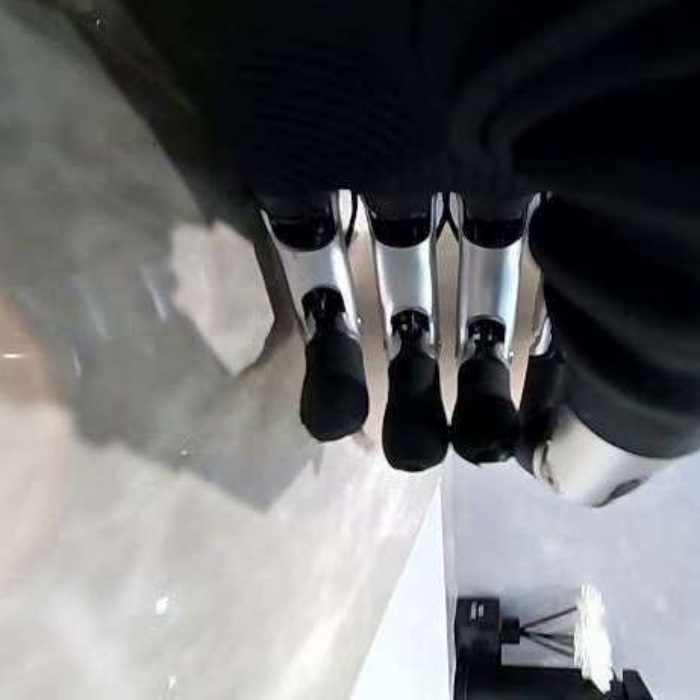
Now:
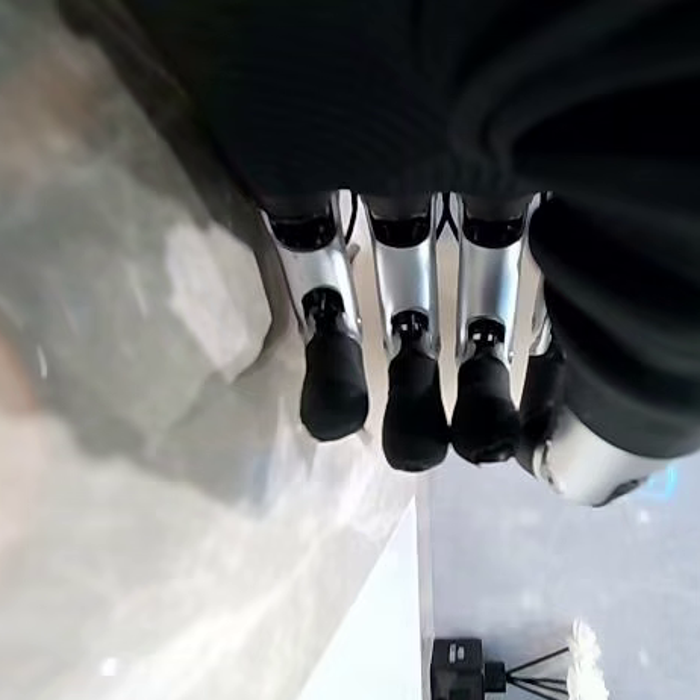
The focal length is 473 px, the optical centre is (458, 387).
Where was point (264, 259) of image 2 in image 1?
on the gripper
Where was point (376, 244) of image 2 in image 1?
on the gripper
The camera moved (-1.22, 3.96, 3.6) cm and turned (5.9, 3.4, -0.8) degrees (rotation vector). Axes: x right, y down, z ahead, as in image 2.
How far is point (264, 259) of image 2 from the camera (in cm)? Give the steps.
In image 1: it moves with the camera, so can't triangulate
Estimated depth ~ 11.6 cm
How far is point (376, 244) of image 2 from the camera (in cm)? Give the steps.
In image 1: it moves with the camera, so can't triangulate
Estimated depth ~ 12.6 cm
